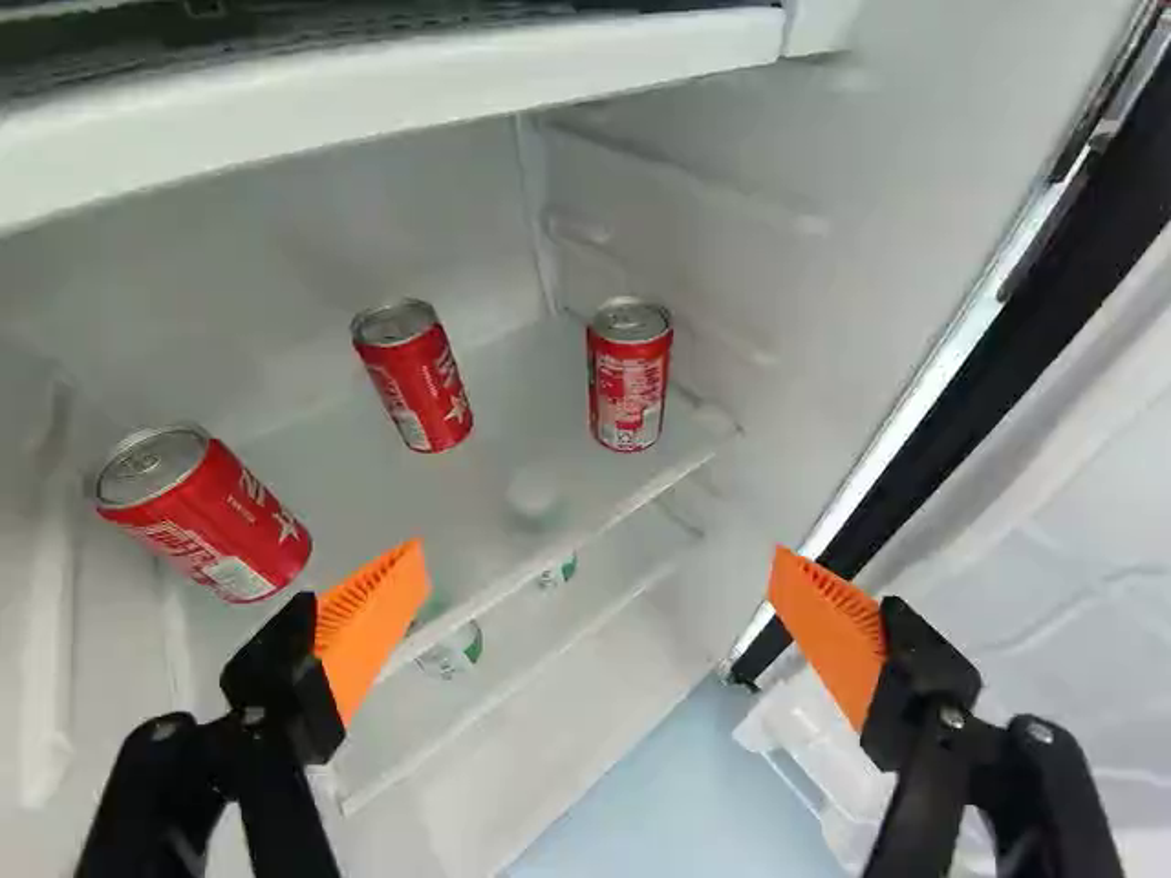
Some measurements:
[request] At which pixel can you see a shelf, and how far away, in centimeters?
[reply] (504, 439), 35.7 centimetres
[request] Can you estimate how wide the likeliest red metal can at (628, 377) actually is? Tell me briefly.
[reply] The width across the likeliest red metal can at (628, 377) works out to 5.4 centimetres.
